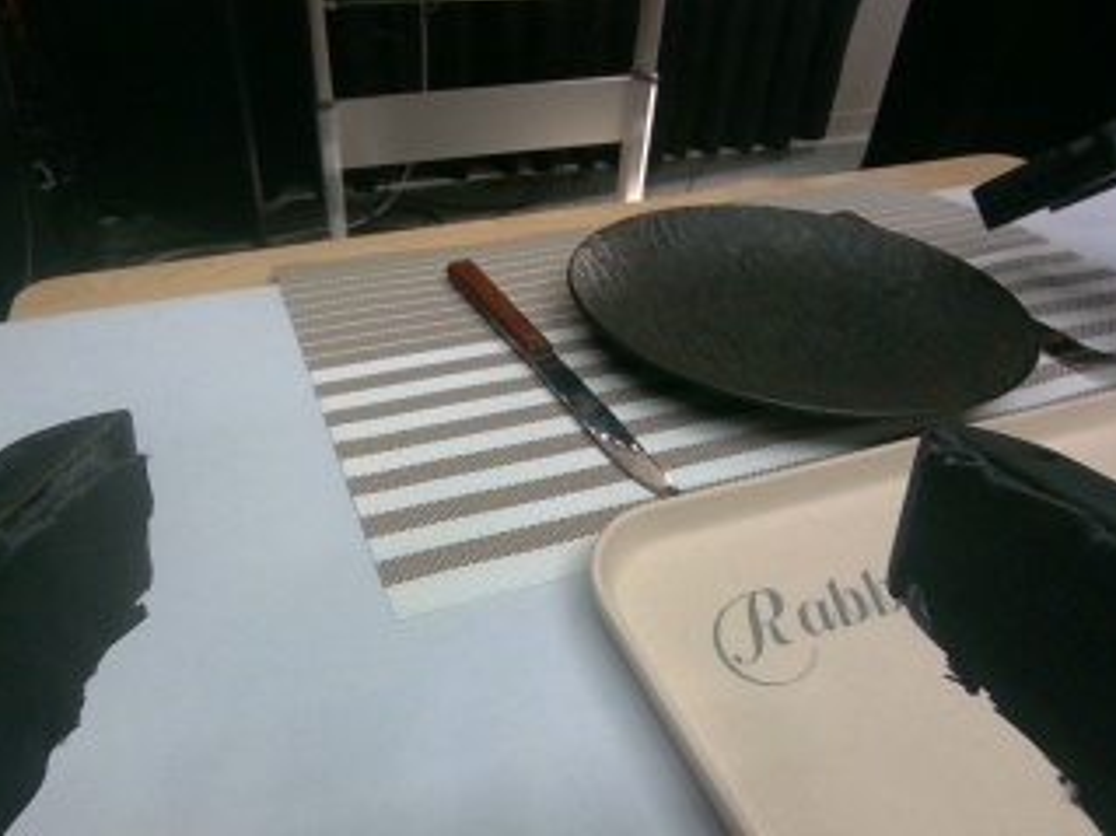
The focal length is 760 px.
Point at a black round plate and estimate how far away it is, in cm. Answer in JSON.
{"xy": [802, 309], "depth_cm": 37.4}
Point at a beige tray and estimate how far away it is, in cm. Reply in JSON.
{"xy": [827, 680], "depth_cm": 21.3}
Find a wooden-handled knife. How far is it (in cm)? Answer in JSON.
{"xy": [558, 372], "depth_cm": 33.9}
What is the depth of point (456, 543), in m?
0.261
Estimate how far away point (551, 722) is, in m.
0.207
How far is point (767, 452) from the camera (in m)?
0.297
